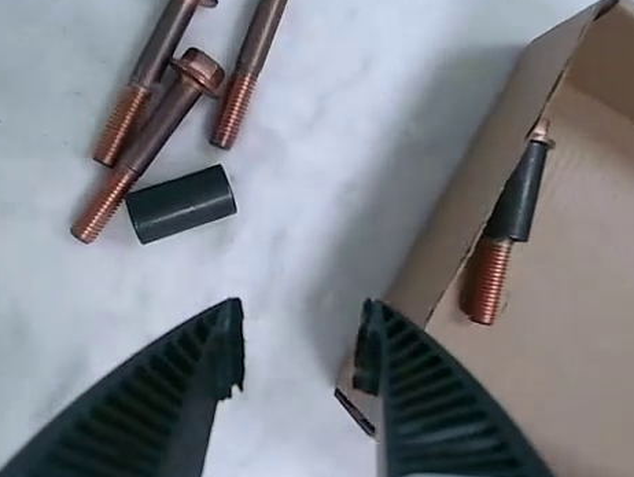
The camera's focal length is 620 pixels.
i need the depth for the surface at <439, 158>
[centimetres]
I'd say 23.5 centimetres.
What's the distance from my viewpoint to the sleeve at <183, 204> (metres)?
Somewhere near 0.206 metres.
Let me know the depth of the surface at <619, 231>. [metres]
I'd estimate 0.243 metres.
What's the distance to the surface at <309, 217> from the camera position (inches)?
The surface at <309, 217> sits about 8.9 inches away.
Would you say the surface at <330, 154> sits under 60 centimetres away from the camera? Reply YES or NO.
YES.
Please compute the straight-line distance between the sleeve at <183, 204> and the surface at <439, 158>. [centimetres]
It comes to 9.7 centimetres.
